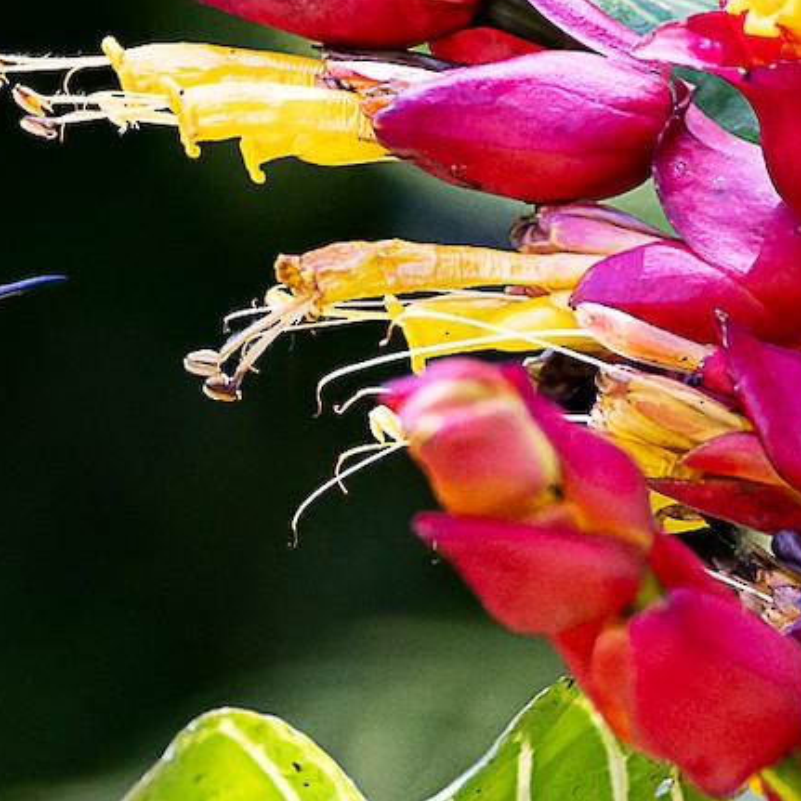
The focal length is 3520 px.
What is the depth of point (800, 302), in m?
0.341
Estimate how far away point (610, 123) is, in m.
0.347
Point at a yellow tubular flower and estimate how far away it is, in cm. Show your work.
Pixel: (374, 292)
Edge pixels: (186, 359), (593, 255)
Size in pixels = sqrt((593 - 186)**2 + (359 - 255)**2) = 420 px
Physical size ~ 4.5 cm
Depth = focal length * physical size / size in pixels = 3520 * 4.5 / 420 = 37.7 cm
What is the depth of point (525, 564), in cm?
27.9
